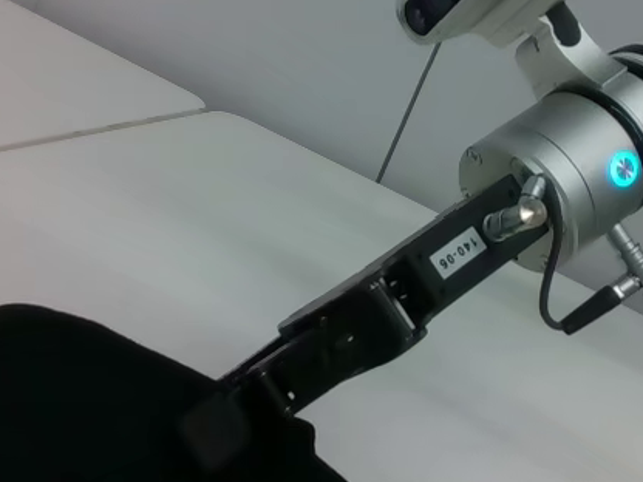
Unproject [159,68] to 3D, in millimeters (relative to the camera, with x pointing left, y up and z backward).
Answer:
(150, 161, -875)

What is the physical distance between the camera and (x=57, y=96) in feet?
2.290

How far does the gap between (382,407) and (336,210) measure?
266 mm

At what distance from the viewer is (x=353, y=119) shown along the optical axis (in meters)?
0.832

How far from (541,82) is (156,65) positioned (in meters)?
0.534

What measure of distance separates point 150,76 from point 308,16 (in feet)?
0.501

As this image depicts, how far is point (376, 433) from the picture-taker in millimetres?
450

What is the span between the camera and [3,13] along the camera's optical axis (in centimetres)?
83.5

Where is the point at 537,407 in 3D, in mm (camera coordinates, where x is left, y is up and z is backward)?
(-123, -95, -543)

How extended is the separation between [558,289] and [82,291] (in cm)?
42.3

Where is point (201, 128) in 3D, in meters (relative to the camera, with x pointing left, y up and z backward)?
(0.098, 0.092, -0.774)

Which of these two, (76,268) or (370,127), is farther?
(370,127)

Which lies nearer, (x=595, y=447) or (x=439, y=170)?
(x=595, y=447)

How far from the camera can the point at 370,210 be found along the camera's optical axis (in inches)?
29.54

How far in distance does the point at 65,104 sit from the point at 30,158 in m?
0.118

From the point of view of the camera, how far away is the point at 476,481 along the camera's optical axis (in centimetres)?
44.6

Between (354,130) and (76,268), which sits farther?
(354,130)

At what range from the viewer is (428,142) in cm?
81.6

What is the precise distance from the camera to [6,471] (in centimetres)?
31.3

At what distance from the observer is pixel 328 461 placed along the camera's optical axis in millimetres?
415

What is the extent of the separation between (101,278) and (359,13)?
413 millimetres
